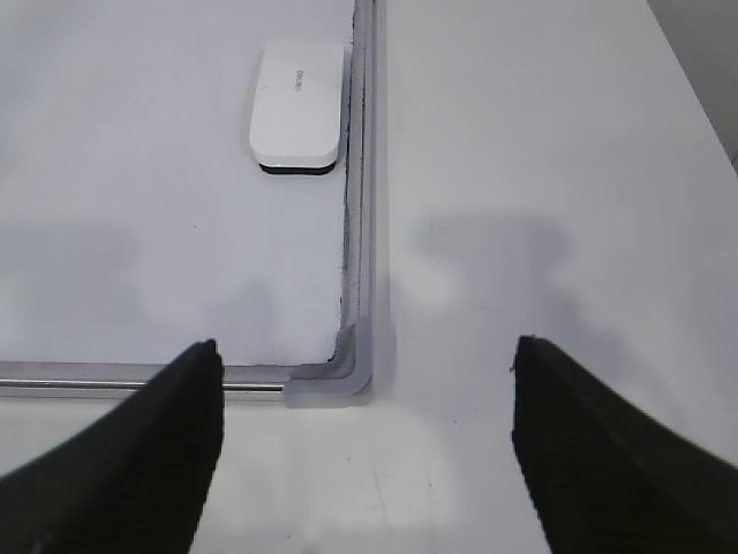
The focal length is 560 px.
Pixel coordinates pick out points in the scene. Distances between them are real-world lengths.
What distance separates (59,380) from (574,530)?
293 millimetres

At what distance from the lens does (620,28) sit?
1.697 feet

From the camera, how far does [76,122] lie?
418mm

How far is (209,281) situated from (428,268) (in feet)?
0.45

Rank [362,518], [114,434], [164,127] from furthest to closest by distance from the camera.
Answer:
1. [164,127]
2. [362,518]
3. [114,434]

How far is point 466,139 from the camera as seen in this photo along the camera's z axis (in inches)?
16.84

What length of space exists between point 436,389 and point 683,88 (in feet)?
1.14

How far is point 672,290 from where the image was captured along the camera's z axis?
35.6 centimetres

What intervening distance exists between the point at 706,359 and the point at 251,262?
0.27 meters

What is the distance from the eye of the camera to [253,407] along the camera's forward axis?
0.30 m

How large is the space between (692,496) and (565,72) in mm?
468

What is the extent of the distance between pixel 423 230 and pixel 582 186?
12.3 centimetres

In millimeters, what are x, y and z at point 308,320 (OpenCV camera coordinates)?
(-37, 38, 330)

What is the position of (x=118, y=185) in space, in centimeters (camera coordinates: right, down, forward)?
(-17.1, -4.8, 38.5)

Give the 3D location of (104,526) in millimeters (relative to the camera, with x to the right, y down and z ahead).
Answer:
(-32, 33, 69)

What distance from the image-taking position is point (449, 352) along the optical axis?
0.33 m

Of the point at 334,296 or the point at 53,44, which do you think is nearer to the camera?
the point at 334,296

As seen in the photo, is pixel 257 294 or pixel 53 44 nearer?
pixel 257 294

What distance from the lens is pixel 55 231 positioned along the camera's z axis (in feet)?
1.18

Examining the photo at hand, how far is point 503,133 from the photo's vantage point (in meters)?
0.43

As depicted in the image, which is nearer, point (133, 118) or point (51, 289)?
point (51, 289)

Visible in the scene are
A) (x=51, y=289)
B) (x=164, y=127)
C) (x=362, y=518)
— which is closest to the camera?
(x=362, y=518)

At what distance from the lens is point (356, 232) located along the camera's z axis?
370mm
